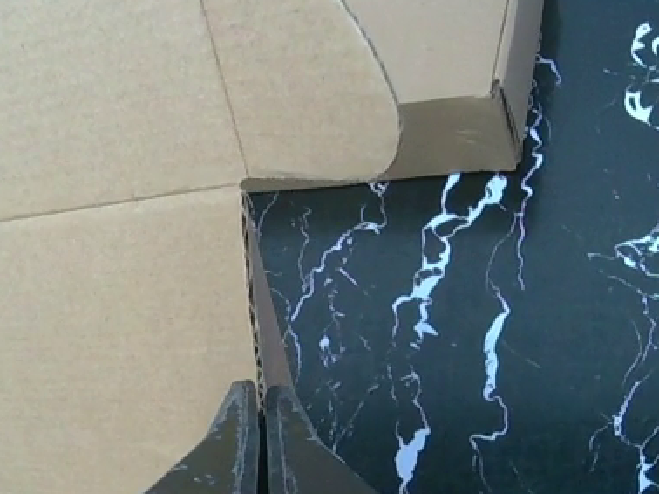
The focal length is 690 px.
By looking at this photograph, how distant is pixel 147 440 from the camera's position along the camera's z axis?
0.206 meters

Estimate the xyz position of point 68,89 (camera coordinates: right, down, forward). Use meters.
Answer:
(-0.059, -0.036, 0.155)

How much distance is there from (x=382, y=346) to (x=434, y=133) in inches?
4.84

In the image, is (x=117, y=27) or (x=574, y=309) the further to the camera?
(x=574, y=309)

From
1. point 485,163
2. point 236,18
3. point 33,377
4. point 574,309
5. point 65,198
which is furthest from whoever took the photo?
point 485,163

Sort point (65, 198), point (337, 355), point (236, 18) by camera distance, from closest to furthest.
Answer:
point (236, 18), point (65, 198), point (337, 355)

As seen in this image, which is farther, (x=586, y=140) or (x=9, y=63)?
(x=586, y=140)

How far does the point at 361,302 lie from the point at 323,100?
0.262 m

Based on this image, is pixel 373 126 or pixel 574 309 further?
pixel 574 309

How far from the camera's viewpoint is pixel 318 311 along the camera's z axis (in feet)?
1.314

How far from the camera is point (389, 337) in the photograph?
0.373m

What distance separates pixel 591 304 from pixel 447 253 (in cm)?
8.2

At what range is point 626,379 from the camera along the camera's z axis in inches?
12.42

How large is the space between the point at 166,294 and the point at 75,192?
3.4 cm

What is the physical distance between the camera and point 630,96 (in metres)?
0.408

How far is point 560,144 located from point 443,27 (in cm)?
9.4

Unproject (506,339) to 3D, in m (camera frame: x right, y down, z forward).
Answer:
(0.088, 0.047, 0.348)

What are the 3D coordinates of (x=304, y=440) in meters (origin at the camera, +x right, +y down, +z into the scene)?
(-0.004, 0.031, 0.107)

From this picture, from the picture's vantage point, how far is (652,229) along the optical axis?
0.354 meters

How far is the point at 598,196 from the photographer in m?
0.377

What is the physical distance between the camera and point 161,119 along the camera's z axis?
6.00 inches

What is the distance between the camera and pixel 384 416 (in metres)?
0.347
